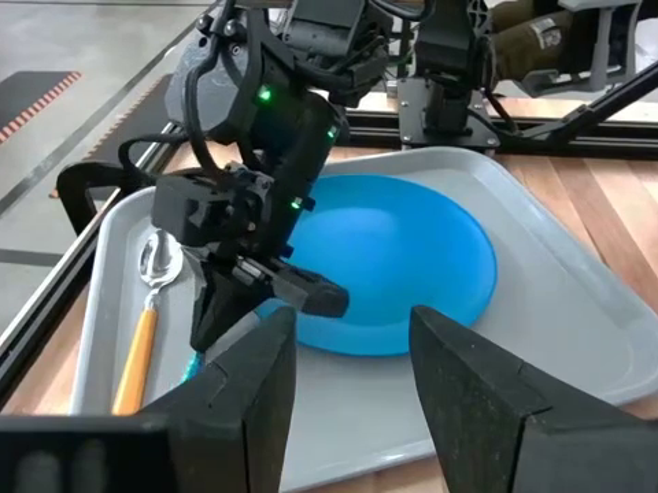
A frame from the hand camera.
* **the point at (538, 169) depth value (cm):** 57.2
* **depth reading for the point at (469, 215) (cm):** 45.9
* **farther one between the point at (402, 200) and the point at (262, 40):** point at (402, 200)
